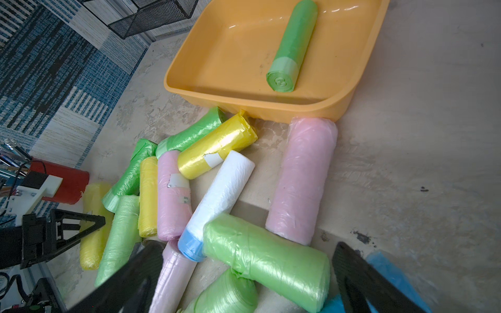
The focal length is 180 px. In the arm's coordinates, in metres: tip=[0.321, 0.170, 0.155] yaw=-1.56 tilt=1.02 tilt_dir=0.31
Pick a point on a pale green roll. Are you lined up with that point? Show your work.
Pale green roll: pixel (265, 260)
Where the gripper would land if lowered vertically: (292, 256)
Offset right in the picture ≈ -0.027 m
Offset up in the picture ≈ -0.005 m
Picture right, in the arm's axes = (cos(yaw), sin(yaw)) = (cos(-1.56), sin(-1.56)) = (0.011, -1.000)
Picture up, in the arm's axes = (-sin(yaw), cos(yaw)) = (1.000, 0.011)
Move = offset right × picture right + offset up × picture up = -0.027 × (0.011, -1.000) + (-0.005) × (1.000, 0.011) = (-0.005, 0.027) m
Target = tip + move = (0.321, 0.170) + (-0.005, 0.027) = (0.316, 0.197) m
Distance to move = √((-0.005)² + 0.027²) = 0.027 m
Lined up (within 0.02 m)? 0.027 ≥ 0.02, so no
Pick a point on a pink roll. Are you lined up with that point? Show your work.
Pink roll: pixel (300, 179)
Where the gripper would land if lowered vertically: (292, 256)
Offset right in the picture ≈ 0.019 m
Offset up in the picture ≈ 0.070 m
Picture right, in the arm's axes = (cos(yaw), sin(yaw)) = (cos(-1.56), sin(-1.56)) = (0.011, -1.000)
Picture up, in the arm's axes = (-sin(yaw), cos(yaw)) = (1.000, 0.011)
Move = offset right × picture right + offset up × picture up = 0.019 × (0.011, -1.000) + 0.070 × (1.000, 0.011) = (0.070, -0.018) m
Target = tip + move = (0.321, 0.170) + (0.070, -0.018) = (0.391, 0.152) m
Distance to move = √(0.070² + (-0.018)²) = 0.072 m
Lined up (within 0.02 m)? 0.072 ≥ 0.02, so no
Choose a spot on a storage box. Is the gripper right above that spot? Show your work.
Storage box: pixel (230, 54)
Where the gripper would land if lowered vertically: (292, 256)
Offset right in the picture ≈ -0.100 m
Offset up in the picture ≈ 0.372 m
Picture right, in the arm's axes = (cos(yaw), sin(yaw)) = (cos(-1.56), sin(-1.56)) = (0.011, -1.000)
Picture up, in the arm's axes = (-sin(yaw), cos(yaw)) = (1.000, 0.011)
Move = offset right × picture right + offset up × picture up = -0.100 × (0.011, -1.000) + 0.372 × (1.000, 0.011) = (0.371, 0.104) m
Target = tip + move = (0.321, 0.170) + (0.371, 0.104) = (0.692, 0.274) m
Distance to move = √(0.371² + 0.104²) = 0.385 m
Lined up (within 0.02 m)? 0.385 ≥ 0.02, so no
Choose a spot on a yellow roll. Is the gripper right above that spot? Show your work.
Yellow roll: pixel (94, 195)
Where the gripper would land if lowered vertically: (292, 256)
Offset right in the picture ≈ -0.421 m
Offset up in the picture ≈ 0.106 m
Picture right, in the arm's axes = (cos(yaw), sin(yaw)) = (cos(-1.56), sin(-1.56)) = (0.011, -1.000)
Picture up, in the arm's axes = (-sin(yaw), cos(yaw)) = (1.000, 0.011)
Move = offset right × picture right + offset up × picture up = -0.421 × (0.011, -1.000) + 0.106 × (1.000, 0.011) = (0.101, 0.422) m
Target = tip + move = (0.321, 0.170) + (0.101, 0.422) = (0.422, 0.592) m
Distance to move = √(0.101² + 0.422²) = 0.434 m
Lined up (within 0.02 m)? 0.434 ≥ 0.02, so no
